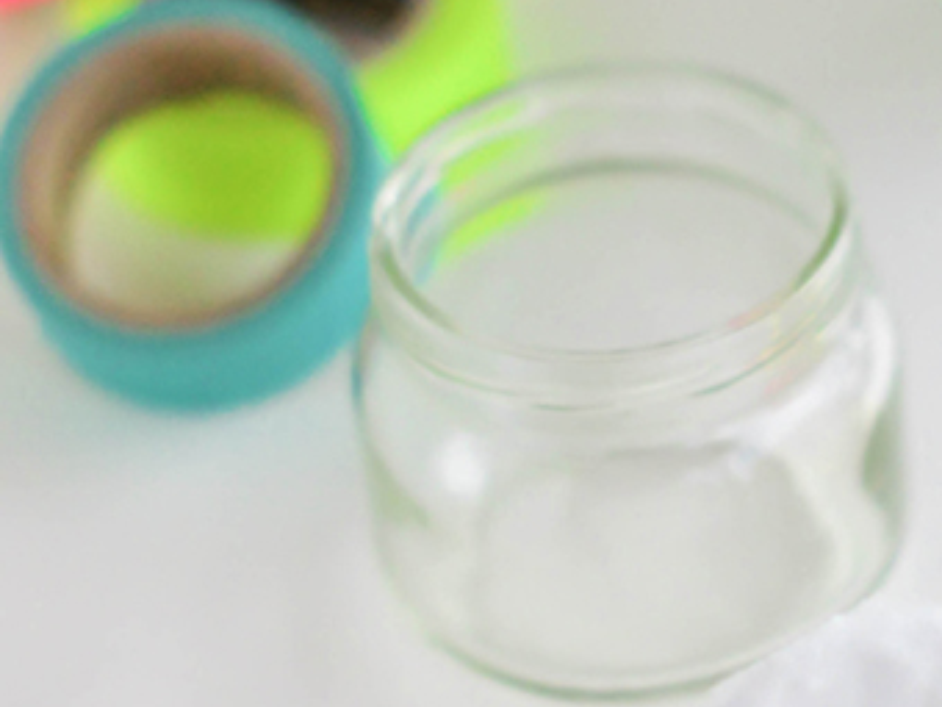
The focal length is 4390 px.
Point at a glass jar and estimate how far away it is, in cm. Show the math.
Position in the image: (627, 378)
Endpoints: (610, 67), (644, 688)
Span in pixels = sqrt((644 - 610)**2 + (688 - 67)**2) = 622 px
Physical span ~ 7.3 cm
Depth = focal length * physical span / span in pixels = 4390 * 7.3 / 622 = 51.5 cm
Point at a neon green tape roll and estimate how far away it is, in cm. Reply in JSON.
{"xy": [358, 1], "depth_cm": 58.7}
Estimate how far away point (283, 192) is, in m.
0.555
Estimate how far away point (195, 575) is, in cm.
52.2
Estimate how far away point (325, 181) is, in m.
0.549
